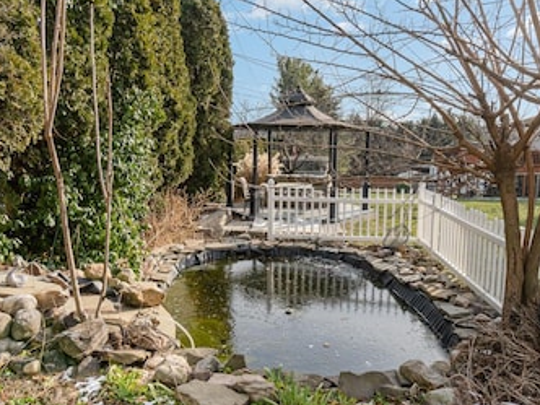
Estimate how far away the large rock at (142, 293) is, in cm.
406.2
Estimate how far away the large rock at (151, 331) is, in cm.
317.2
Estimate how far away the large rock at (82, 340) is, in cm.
289.6
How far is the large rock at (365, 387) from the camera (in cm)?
281.4
